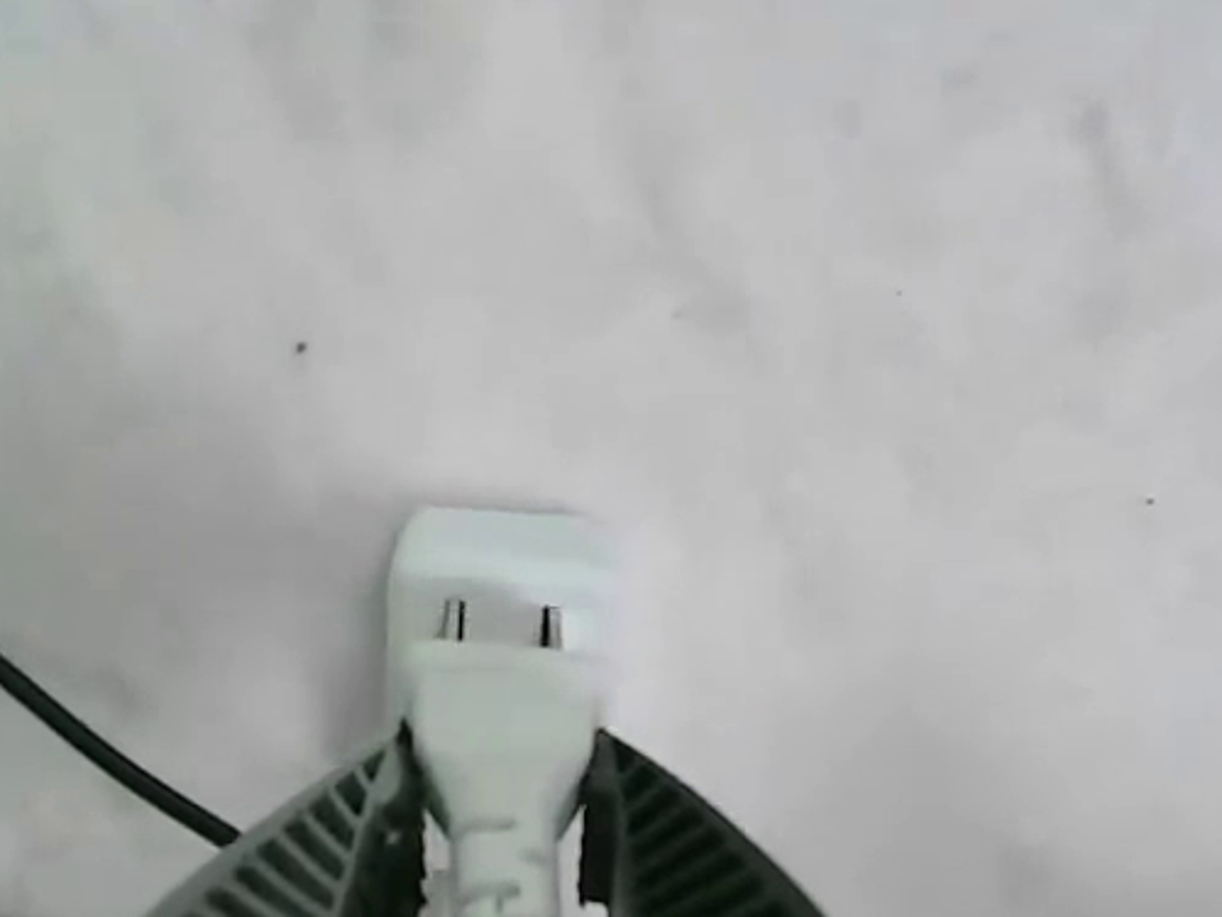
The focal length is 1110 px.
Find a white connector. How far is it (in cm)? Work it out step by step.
Pixel: (497, 698)
Edges: (414, 751), (590, 751)
Size in pixels = 590 - 414 = 176 px
True size ~ 1.9 cm
Depth = focal length * true size / size in pixels = 1110 * 1.9 / 176 = 12.0 cm
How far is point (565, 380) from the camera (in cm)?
13.7
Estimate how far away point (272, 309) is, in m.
0.135
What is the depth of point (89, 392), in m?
0.141
